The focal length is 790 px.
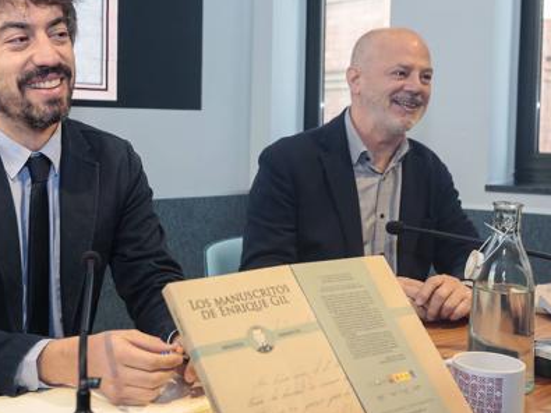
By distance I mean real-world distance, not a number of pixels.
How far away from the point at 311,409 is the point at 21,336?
506mm

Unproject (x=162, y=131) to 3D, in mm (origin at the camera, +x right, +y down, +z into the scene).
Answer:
(-417, -275, 2899)

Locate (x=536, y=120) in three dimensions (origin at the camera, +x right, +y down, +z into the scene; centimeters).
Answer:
(86, -28, 262)

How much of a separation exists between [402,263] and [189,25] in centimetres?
141

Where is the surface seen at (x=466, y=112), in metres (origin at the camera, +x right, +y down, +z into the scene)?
(0.62, -0.30, 2.55)

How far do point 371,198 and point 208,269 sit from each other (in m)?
0.46

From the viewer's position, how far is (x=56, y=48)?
4.80 ft

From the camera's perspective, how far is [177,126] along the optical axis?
295 centimetres

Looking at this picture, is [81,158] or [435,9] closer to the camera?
[81,158]

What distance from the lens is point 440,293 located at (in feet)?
4.72

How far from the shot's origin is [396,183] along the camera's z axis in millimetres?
2068

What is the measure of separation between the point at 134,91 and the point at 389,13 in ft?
3.10

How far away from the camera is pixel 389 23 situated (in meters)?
2.73

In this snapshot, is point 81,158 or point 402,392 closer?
point 402,392

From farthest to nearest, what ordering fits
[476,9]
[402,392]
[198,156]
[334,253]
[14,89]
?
[198,156] > [476,9] > [334,253] > [14,89] > [402,392]

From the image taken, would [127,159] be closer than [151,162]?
Yes

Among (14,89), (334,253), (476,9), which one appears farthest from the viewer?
(476,9)

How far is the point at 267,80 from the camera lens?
316 centimetres

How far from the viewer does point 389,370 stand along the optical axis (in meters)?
0.83

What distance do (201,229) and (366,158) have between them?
1.07 m

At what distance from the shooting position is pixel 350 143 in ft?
6.79

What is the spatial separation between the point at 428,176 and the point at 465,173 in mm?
509

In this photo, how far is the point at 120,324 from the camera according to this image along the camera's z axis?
2818 millimetres
